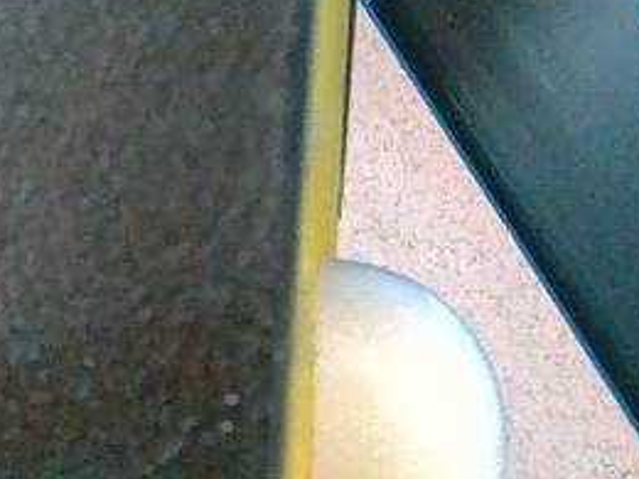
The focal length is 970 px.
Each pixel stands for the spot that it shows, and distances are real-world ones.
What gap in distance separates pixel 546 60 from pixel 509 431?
243mm

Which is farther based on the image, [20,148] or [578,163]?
[578,163]

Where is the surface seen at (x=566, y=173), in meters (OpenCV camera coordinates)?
(0.160, -0.043, 0.648)

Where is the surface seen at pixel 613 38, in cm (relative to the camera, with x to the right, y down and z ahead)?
(17.8, -12.3, 60.9)

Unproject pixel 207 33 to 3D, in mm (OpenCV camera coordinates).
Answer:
(-4, -8, 38)

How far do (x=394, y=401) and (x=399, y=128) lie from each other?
57.6 centimetres

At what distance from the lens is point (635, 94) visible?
23.96 inches

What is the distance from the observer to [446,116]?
697 mm

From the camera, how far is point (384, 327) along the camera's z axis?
6.8 centimetres

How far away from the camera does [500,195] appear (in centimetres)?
68.4

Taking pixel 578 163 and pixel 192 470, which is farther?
pixel 578 163

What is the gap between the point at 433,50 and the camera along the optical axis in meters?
0.690

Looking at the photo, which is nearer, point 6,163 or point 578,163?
point 6,163

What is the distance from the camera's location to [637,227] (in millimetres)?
627

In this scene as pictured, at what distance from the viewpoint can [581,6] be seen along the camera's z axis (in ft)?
2.024

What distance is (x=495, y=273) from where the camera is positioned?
61.8 cm

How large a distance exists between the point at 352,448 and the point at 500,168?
2.061ft

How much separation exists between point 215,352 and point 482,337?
1.796 ft

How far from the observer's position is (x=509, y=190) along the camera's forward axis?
26.68 inches

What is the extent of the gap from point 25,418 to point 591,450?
583 mm
